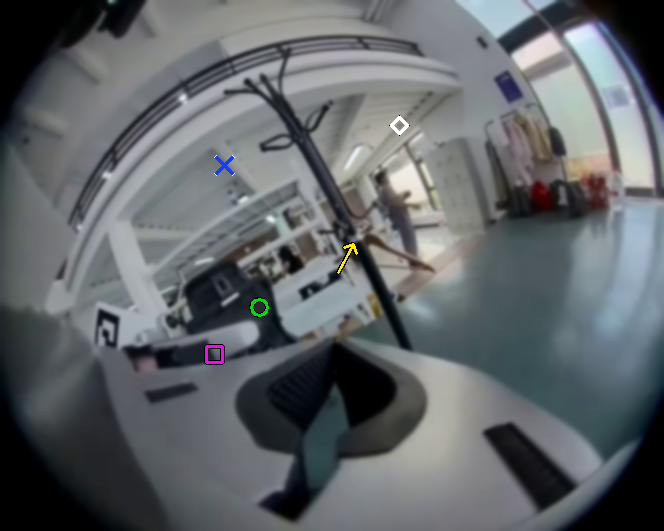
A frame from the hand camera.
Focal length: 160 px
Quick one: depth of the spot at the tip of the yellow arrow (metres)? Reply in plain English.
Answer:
Around 0.53 m.
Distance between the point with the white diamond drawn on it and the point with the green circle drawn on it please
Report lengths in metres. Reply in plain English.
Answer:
roughly 4.95 m
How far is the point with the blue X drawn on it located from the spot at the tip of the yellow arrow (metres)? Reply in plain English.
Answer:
roughly 2.58 m
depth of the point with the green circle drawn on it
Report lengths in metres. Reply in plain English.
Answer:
Looks like 0.83 m.
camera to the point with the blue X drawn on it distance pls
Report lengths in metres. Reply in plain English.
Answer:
It's roughly 1.87 m from the lens.
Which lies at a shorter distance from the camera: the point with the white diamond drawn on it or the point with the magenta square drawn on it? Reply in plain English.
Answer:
The nearer one is the point with the magenta square drawn on it.
